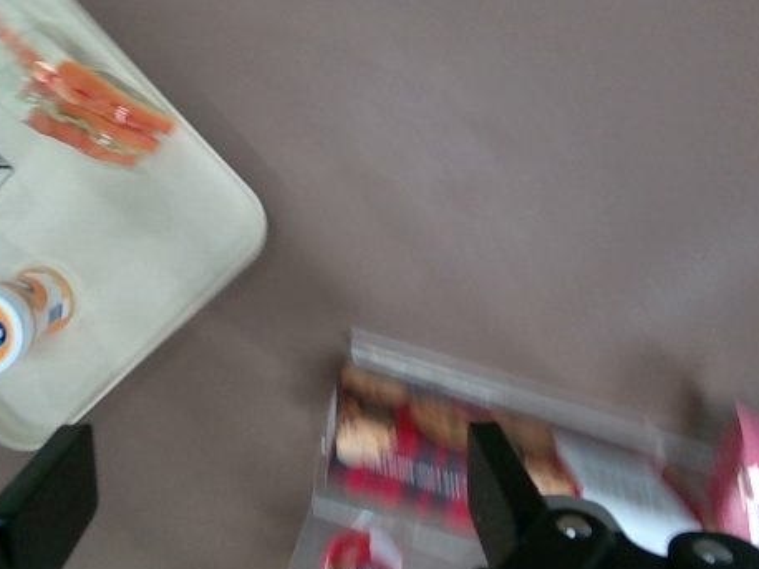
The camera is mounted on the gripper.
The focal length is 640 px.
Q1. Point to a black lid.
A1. not in this picture

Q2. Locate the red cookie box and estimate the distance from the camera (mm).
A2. (428, 448), 363 mm

